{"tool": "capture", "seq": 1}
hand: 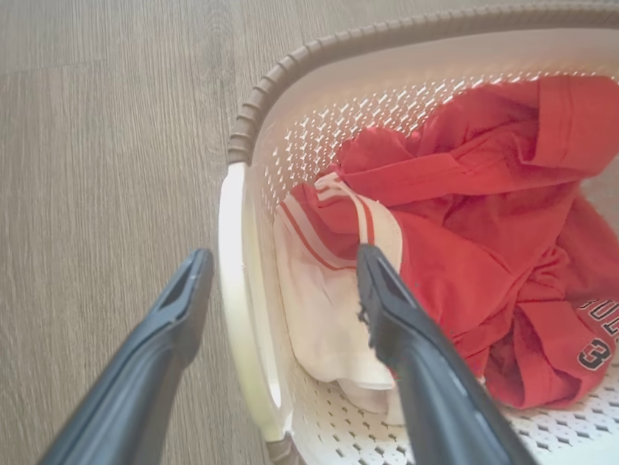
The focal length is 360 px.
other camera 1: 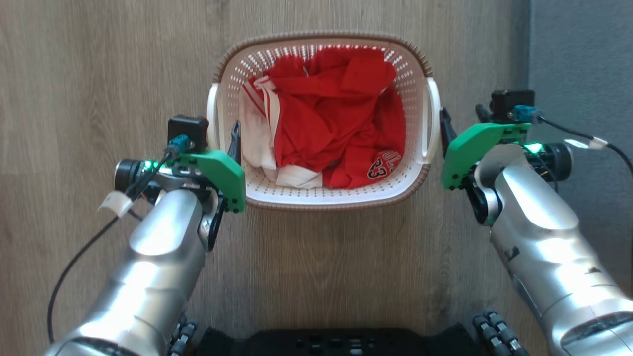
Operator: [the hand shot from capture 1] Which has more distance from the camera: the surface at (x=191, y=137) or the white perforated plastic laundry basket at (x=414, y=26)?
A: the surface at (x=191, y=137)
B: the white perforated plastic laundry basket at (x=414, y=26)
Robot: A
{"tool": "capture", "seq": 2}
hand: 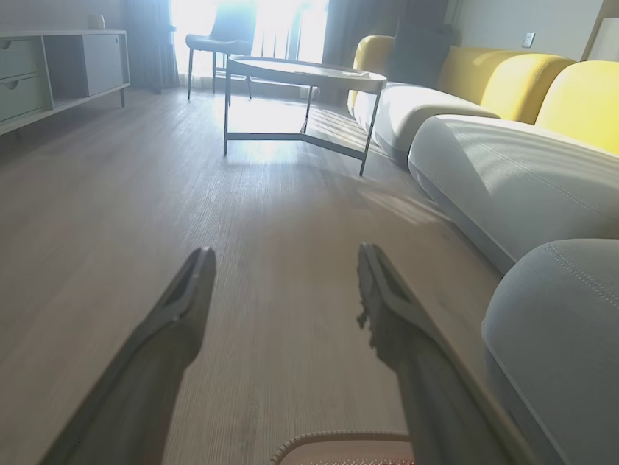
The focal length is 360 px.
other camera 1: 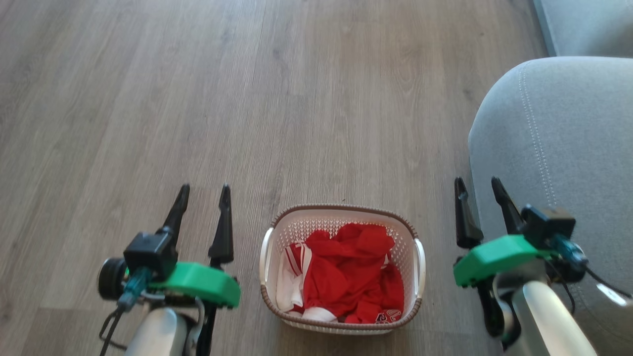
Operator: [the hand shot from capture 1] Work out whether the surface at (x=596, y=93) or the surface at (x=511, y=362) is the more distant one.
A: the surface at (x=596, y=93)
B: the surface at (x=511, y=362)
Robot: B
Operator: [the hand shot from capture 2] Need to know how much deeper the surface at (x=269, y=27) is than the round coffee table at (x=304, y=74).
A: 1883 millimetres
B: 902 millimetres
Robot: A
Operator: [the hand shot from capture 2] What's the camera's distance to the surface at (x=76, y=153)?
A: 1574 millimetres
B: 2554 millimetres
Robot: A
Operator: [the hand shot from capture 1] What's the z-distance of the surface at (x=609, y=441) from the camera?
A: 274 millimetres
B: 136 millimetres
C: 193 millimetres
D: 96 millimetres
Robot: C
